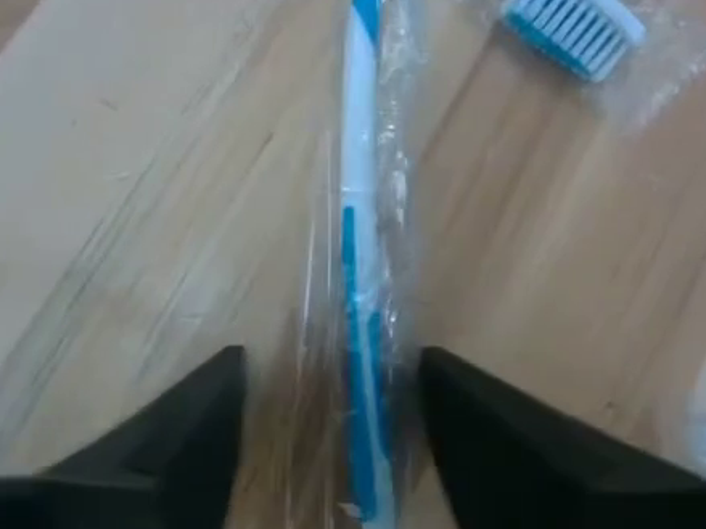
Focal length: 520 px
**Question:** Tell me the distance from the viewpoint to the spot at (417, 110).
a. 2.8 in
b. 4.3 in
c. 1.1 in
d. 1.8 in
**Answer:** b. 4.3 in

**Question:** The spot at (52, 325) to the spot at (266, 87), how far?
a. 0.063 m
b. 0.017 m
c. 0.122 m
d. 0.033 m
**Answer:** a. 0.063 m

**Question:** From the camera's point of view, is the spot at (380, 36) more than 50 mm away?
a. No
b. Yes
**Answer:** b. Yes

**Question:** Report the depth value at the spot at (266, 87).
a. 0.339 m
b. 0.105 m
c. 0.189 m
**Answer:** b. 0.105 m

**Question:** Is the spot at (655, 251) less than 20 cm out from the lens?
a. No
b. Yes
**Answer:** b. Yes

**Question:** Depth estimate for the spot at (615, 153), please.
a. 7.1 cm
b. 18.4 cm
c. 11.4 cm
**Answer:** c. 11.4 cm

